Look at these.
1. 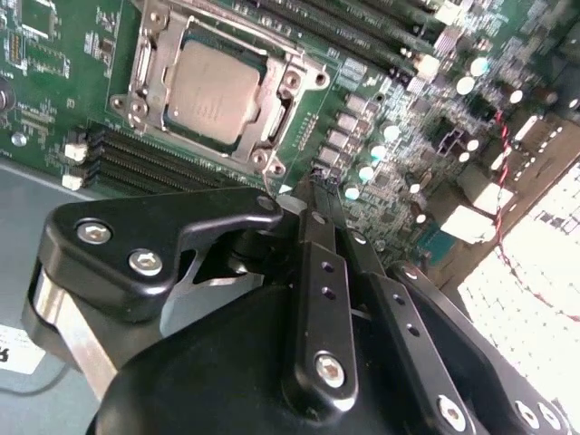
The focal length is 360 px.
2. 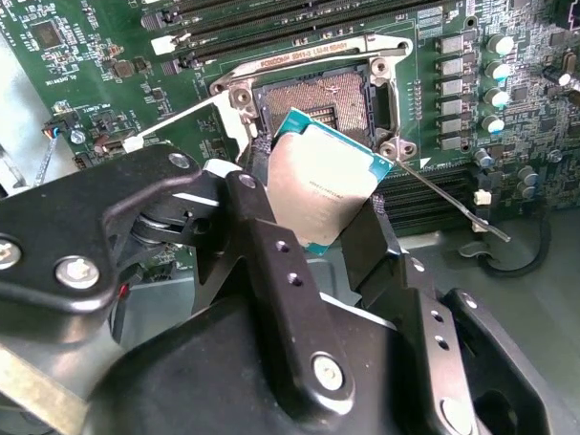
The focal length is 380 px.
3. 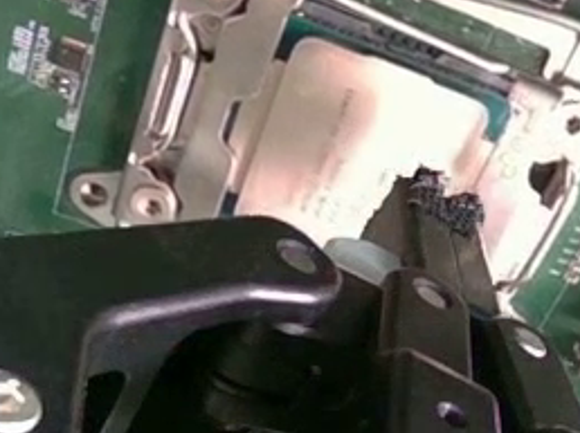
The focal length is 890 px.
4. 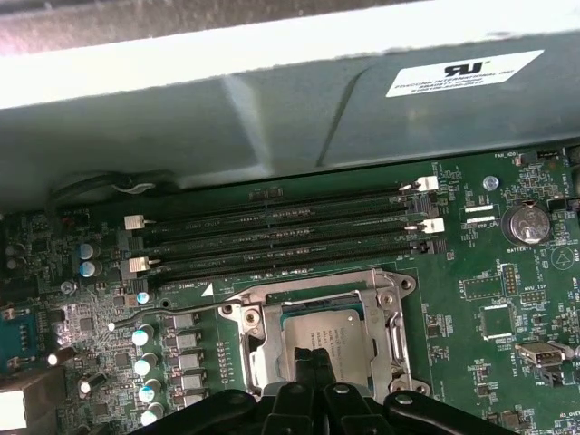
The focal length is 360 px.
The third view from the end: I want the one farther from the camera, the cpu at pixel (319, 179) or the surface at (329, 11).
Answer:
the surface at (329, 11)
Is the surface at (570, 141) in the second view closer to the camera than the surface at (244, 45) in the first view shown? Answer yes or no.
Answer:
no
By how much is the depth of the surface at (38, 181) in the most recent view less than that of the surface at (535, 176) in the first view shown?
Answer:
3.4cm
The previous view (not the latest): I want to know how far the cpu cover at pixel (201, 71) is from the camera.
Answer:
approximately 16.7cm
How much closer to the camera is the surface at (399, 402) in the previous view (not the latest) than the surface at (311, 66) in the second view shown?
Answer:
9.7cm
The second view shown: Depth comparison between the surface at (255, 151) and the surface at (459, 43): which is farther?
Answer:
the surface at (459, 43)
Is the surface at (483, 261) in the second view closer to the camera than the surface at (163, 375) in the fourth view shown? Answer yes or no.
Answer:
no
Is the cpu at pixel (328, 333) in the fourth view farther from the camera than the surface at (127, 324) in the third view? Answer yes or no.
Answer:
yes
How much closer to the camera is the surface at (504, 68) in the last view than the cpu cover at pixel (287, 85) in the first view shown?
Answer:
9.5cm
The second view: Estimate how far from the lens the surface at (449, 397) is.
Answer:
approximately 7.2cm
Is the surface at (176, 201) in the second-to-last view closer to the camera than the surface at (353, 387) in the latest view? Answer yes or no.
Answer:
no
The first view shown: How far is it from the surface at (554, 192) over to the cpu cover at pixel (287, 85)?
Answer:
approximately 13.5cm
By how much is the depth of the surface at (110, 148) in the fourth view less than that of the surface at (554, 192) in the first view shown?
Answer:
4.7cm
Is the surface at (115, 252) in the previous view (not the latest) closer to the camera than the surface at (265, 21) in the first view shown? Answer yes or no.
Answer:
yes
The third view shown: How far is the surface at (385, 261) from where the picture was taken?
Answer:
approximately 13.5cm
